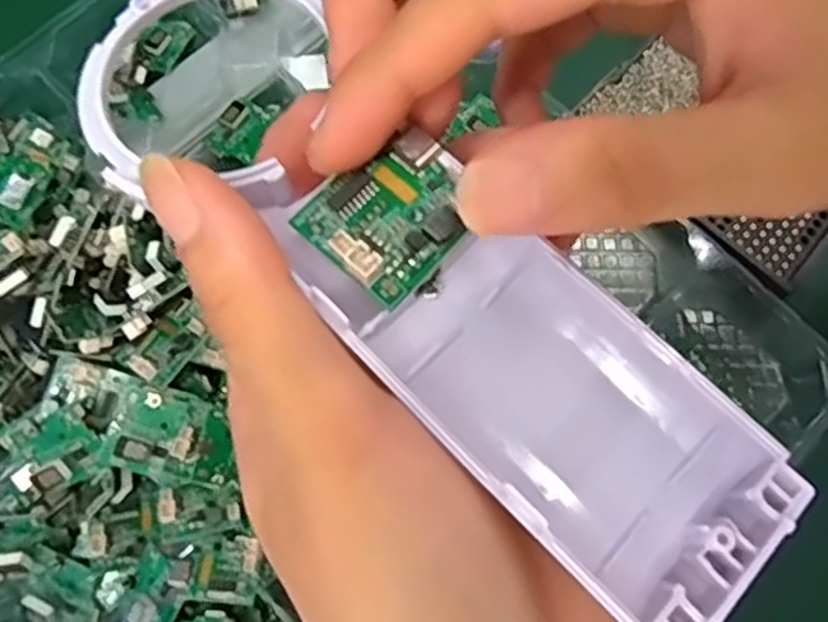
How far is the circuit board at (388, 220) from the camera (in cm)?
15.5
